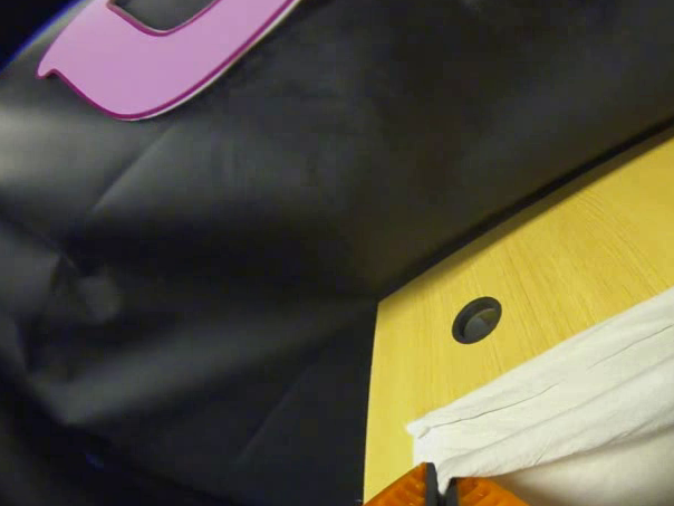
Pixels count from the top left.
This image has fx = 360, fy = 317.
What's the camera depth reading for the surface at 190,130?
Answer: The distance between the lens and the surface at 190,130 is 304 millimeters.
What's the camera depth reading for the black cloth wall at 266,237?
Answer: The distance between the lens and the black cloth wall at 266,237 is 371 millimeters.
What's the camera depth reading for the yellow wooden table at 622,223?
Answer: The distance between the lens and the yellow wooden table at 622,223 is 246 millimeters.
